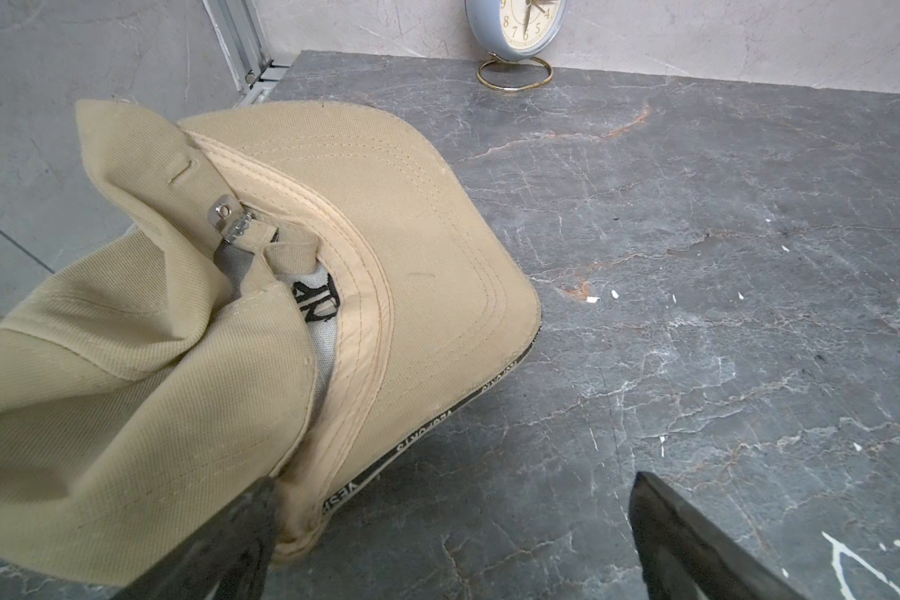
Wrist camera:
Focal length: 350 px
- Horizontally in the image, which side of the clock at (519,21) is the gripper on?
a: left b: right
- a
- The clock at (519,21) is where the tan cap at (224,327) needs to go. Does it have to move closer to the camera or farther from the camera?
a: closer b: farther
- b
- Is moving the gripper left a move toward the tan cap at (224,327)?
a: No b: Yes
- b
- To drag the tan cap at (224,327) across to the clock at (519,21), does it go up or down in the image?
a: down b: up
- b
